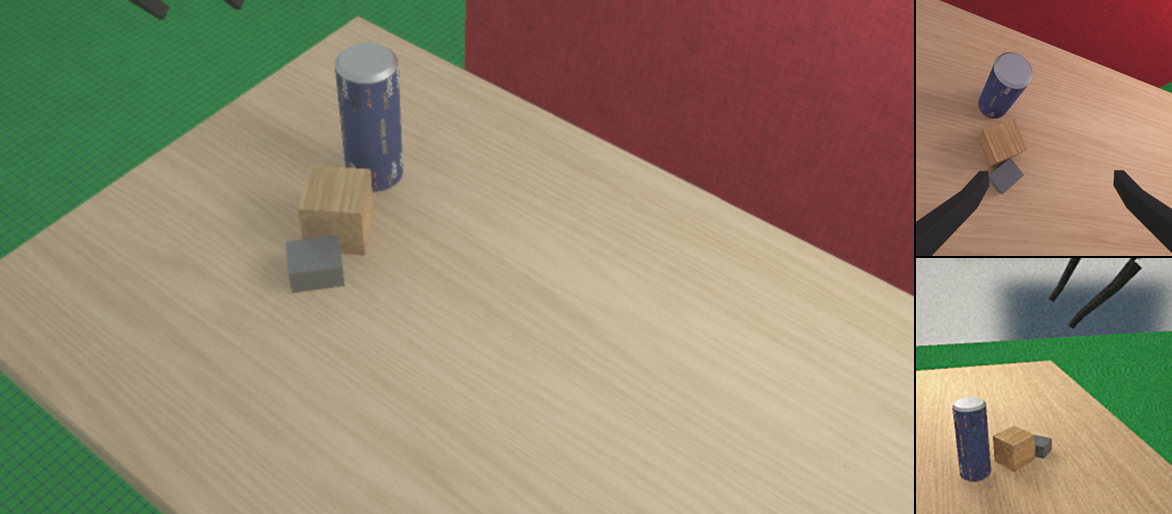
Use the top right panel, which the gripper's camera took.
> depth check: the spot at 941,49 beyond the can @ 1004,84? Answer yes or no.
yes
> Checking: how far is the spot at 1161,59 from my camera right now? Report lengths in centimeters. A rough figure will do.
84
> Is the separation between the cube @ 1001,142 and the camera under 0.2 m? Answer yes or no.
no
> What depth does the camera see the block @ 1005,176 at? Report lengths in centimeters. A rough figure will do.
37
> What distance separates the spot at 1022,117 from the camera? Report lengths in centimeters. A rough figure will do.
44
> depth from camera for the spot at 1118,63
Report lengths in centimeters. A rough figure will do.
89
